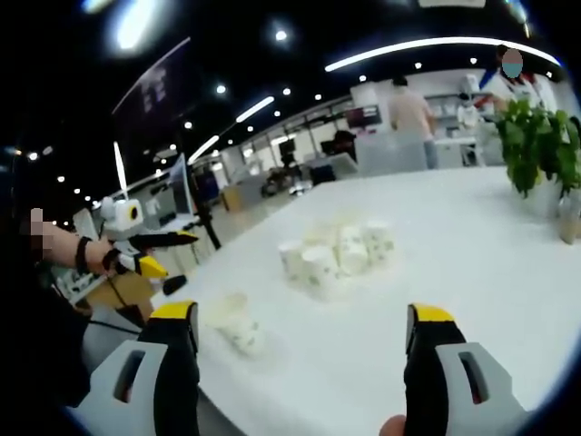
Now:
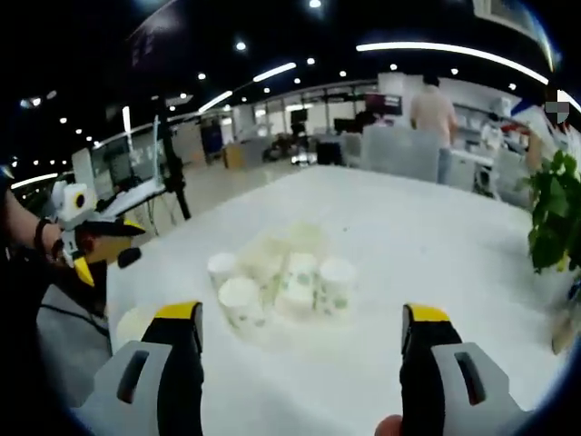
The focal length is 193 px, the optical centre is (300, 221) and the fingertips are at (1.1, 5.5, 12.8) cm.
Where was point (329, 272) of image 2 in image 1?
[374, 224]
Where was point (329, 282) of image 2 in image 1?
[377, 229]
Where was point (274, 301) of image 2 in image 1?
[339, 262]
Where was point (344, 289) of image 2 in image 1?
[388, 233]
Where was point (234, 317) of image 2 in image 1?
[318, 272]
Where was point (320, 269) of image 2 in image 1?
[366, 225]
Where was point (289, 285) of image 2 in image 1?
[348, 246]
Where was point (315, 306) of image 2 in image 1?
[369, 259]
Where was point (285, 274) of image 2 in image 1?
[341, 242]
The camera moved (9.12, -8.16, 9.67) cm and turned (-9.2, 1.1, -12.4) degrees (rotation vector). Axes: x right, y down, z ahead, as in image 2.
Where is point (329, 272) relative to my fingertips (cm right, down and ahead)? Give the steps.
In image 1: (374, 224)
Lens distortion: small
Without the rotation = (374, 224) rotated by (9.2, -1.1, 12.4) degrees = (371, 209)
Disparity in y = 209 - 272 = -63 px
Pixels from centre = 209 - 221 = -12 px
Depth = (focal length × move down - pixels from centre × move ahead) / disparity = (193 × (-8.16) - (-12) × 9.67) / (-63) = (-1574.88 - (-116.04)) / (-63) = -1458.84 / (-63) = 23.2 cm
Right of the camera ≈ 3.5 cm
Down from the camera ≈ 6.4 cm
Offset = (right, down, depth) - fingertips = (3.5, 6.4, 23.2) - (1.1, 5.5, 12.8) = (2.4, 0.9, 10.4) cm
Would the fingertips close on that exact spot? no
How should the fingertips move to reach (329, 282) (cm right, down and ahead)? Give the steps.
In image 1: (377, 229)
Lens distortion: small
Without the rotation = (377, 229) rotated by (9.2, -1.1, 12.4) degrees = (373, 214)
Disparity in y = 214 - 282 = -68 px
Pixels from centre = 214 - 221 = -7 px
Depth = (focal length × move down - pixels from centre × move ahead) / disparity = (193 × (-8.16) - (-7) × 9.67) / (-68) = (-1574.88 - (-67.69)) / (-68) = -1507.19 / (-68) = 22.2 cm
Right of the camera ≈ 3.4 cm
Down from the camera ≈ 7.2 cm
Offset = (right, down, depth) - fingertips = (3.4, 7.2, 22.2) - (1.1, 5.5, 12.8) = (2.3, 1.7, 9.4) cm
Would the fingertips close on that exact spot? no
